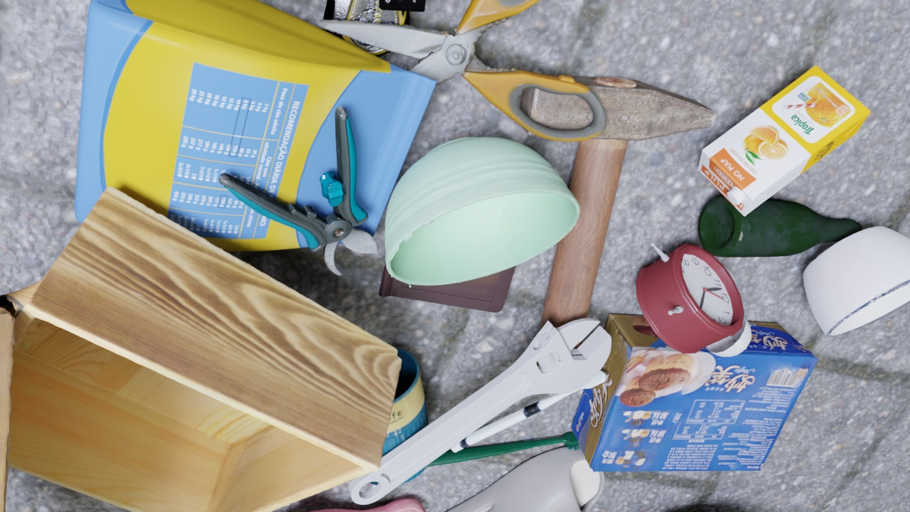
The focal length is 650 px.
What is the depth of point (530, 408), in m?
0.66
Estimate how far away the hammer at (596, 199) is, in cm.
59.0
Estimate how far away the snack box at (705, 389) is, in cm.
68.1
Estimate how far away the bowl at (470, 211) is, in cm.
49.7
